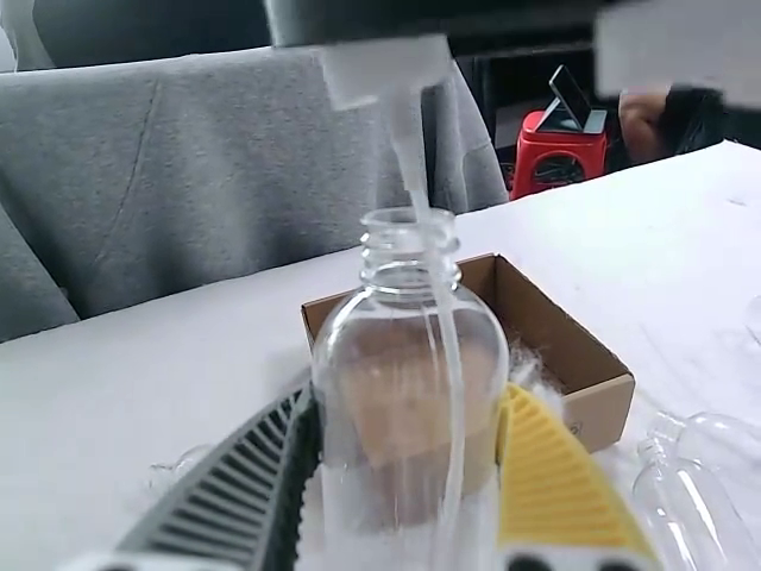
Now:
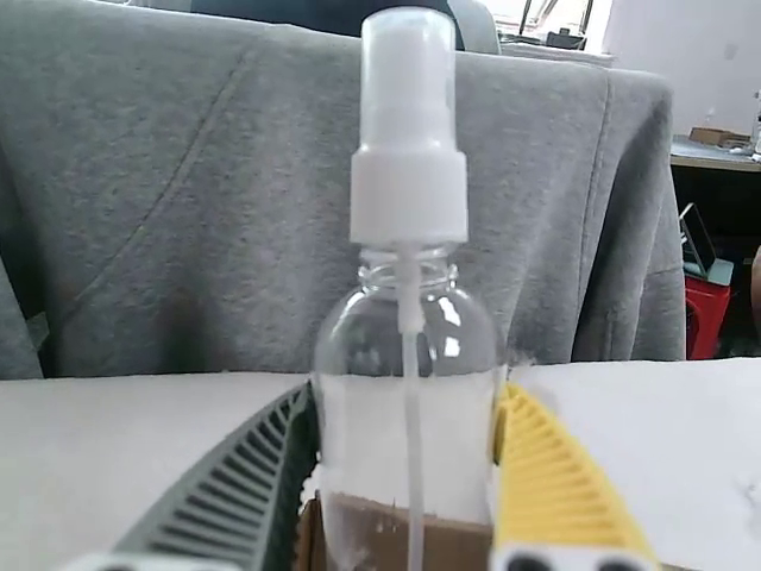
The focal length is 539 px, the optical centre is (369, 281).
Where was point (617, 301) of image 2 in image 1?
[446, 178]
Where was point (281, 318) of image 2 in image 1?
[228, 245]
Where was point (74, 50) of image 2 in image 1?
[51, 112]
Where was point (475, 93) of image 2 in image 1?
[306, 71]
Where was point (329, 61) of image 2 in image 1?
[209, 77]
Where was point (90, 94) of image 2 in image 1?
[67, 136]
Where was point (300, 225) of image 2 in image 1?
[222, 182]
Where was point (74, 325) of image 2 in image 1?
[94, 285]
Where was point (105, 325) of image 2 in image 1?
[115, 280]
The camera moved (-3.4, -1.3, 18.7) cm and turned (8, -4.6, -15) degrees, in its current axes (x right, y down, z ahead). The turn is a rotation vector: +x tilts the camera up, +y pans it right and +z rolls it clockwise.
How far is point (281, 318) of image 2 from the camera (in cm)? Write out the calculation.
In image 1: (228, 245)
Lens distortion: small
With the camera's turn undone = (228, 245) rotated by (-8, 4.6, 15) degrees = (277, 291)
Disparity in y = 291 − 318 = -27 px
Pixels from centre = 291 − 281 = 10 px
Depth = (focal length × move down − pixels from centre × move ahead) / disparity = (539 × (-1.3) − 10 × 18.7) / (-27) = (-700.7 − 187) / (-27) = -887.7 / (-27) = 32.9 cm
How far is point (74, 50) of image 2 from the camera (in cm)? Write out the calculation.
In image 1: (51, 112)
Lens distortion: small
With the camera's turn undone = (51, 112) rotated by (-8, 4.6, 15) degrees = (158, 132)
Disparity in x = 158 − 74 = 84 px
Pixels from centre = 158 − 369 = -211 px
Depth = (focal length × move right − pixels from centre × move ahead) / disparity = (539 × (-3.4) − (-211) × 18.7) / 84 = (-1832.6 − (-3945.7)) / 84 = 2113.1 / 84 = 25.2 cm
